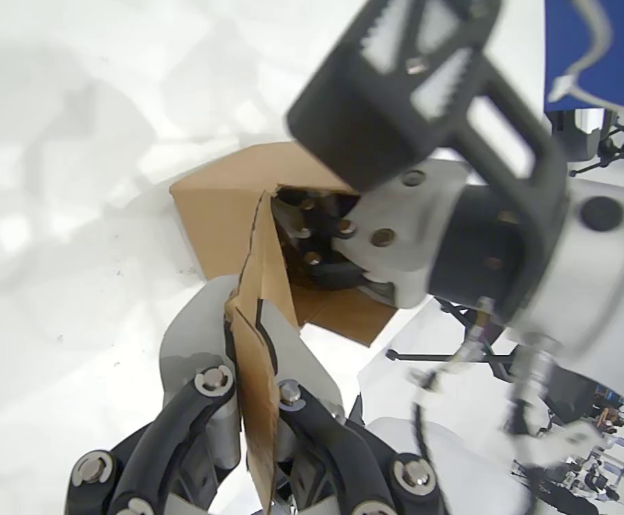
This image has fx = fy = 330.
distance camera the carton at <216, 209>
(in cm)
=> About 17.8 centimeters.
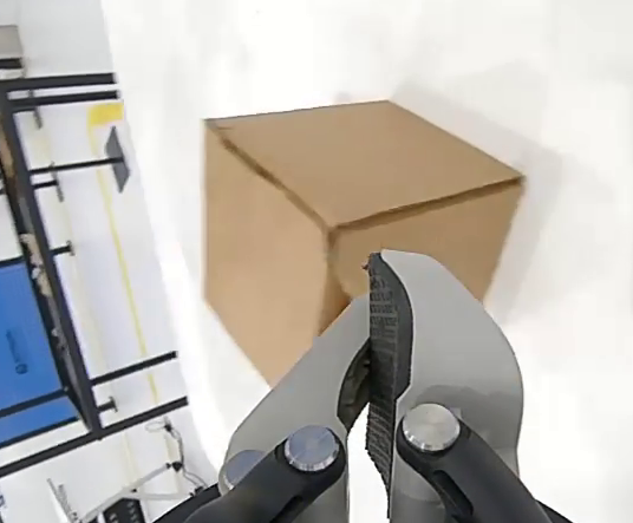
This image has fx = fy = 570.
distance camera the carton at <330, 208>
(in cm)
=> About 16.1 centimeters.
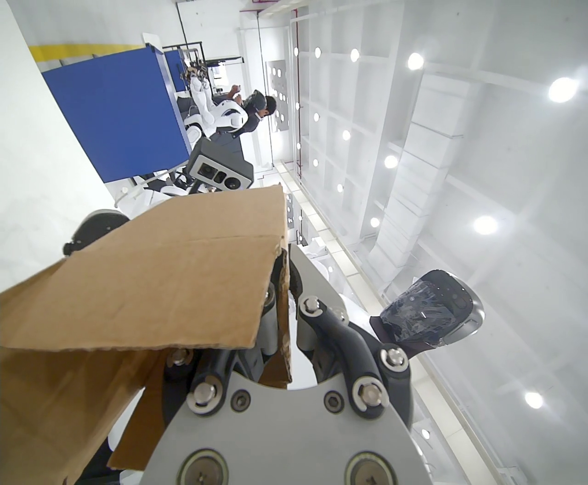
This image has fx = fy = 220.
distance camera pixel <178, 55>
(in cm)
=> About 220.6 centimeters.
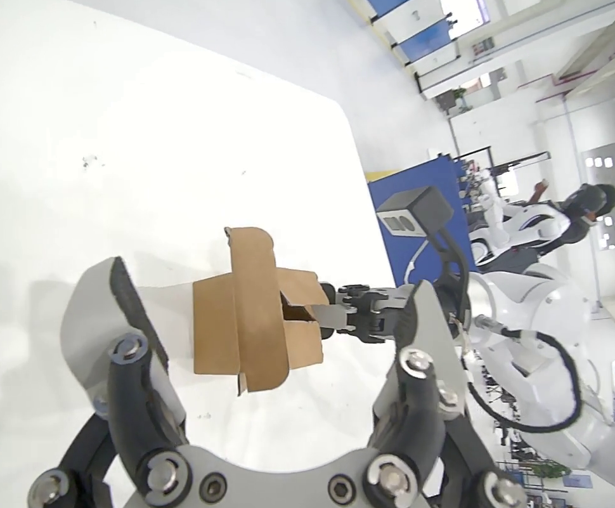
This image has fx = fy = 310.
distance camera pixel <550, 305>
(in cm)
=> About 29.6 centimeters.
